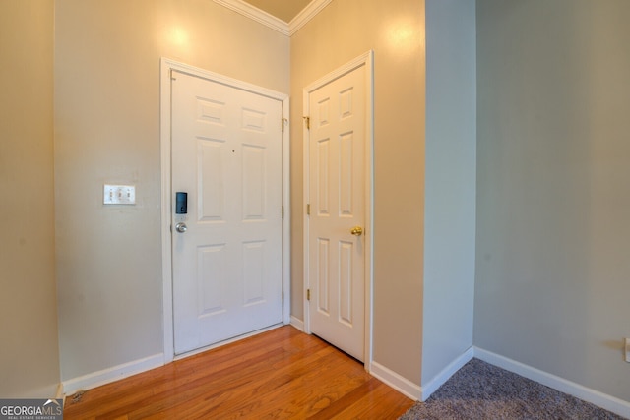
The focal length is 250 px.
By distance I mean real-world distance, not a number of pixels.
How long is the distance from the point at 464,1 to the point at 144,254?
2782mm

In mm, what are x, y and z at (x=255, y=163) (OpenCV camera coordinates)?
(-511, -397, 2186)

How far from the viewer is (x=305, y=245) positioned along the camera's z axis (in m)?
2.23

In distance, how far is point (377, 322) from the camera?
1.67 meters

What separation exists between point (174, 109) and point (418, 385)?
236 cm

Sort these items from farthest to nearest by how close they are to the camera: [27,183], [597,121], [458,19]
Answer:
[458,19], [597,121], [27,183]

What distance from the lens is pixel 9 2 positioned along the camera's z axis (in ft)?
3.39

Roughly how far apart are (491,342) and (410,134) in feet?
5.25

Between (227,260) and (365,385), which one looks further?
(227,260)

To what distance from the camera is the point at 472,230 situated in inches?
73.5

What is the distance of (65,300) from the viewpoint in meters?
1.48

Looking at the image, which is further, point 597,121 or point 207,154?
point 207,154

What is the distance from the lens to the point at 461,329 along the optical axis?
178 cm

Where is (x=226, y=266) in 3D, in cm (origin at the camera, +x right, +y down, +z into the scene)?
(-71, 45, 205)

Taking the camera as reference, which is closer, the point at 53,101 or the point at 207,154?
the point at 53,101

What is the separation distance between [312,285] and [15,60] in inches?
82.6

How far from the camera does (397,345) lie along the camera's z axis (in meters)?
1.56

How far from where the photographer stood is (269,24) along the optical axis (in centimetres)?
226

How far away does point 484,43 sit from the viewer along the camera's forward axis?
5.97 ft

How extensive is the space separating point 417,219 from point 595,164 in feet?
3.35

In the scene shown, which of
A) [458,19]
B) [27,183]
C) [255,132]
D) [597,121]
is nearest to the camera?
[27,183]

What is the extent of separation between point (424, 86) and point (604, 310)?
1583 mm

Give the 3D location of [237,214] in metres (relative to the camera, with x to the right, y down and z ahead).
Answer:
(-0.64, 0.04, 2.10)
